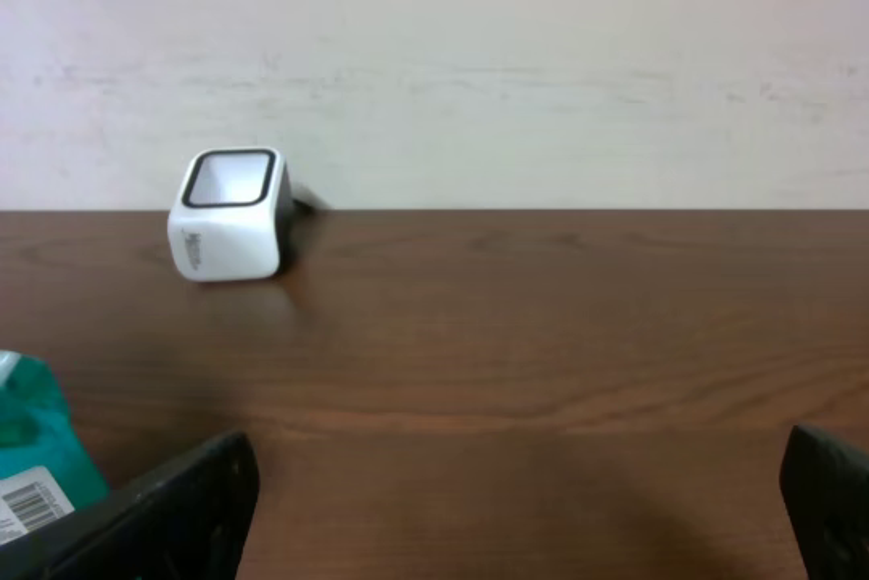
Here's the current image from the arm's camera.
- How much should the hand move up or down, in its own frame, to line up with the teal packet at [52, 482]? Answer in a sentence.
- Shift 6.9 cm down to line up.
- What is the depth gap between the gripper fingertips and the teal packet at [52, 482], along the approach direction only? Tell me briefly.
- About 6.6 cm.
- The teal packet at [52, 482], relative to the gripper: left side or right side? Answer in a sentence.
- For the teal packet at [52, 482], it's left.
